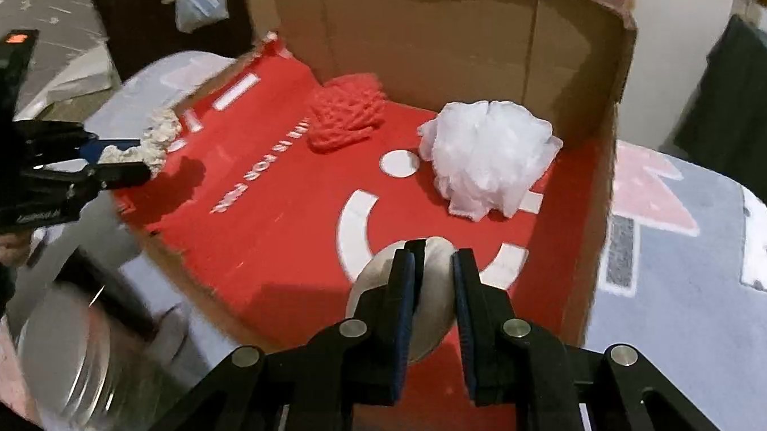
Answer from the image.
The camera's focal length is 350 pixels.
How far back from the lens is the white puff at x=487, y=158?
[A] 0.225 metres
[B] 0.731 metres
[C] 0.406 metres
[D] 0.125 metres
A

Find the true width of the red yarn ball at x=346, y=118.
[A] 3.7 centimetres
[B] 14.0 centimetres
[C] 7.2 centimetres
C

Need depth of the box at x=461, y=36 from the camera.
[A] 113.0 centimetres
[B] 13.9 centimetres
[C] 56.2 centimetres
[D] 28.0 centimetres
D

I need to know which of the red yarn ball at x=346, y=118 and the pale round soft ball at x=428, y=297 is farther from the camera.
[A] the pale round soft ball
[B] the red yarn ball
B

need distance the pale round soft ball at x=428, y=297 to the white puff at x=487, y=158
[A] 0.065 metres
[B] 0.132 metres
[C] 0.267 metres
B

